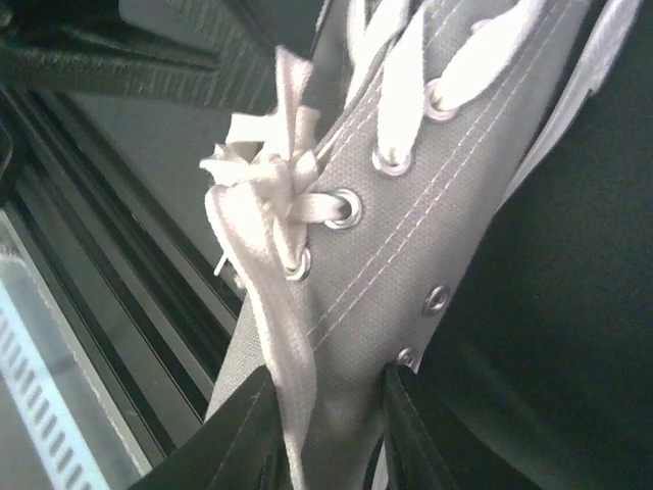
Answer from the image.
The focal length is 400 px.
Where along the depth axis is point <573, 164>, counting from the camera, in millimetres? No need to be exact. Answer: 121
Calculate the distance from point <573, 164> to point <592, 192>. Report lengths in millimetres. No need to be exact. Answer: 10
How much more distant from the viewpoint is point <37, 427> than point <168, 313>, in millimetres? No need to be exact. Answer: 37
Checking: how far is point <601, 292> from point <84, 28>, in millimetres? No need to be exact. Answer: 162
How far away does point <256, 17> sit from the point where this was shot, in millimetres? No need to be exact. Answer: 92
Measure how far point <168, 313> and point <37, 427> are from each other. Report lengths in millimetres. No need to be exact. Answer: 123
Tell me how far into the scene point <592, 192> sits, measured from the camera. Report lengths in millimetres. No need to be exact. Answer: 118
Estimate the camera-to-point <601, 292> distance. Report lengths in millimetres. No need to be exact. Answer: 115
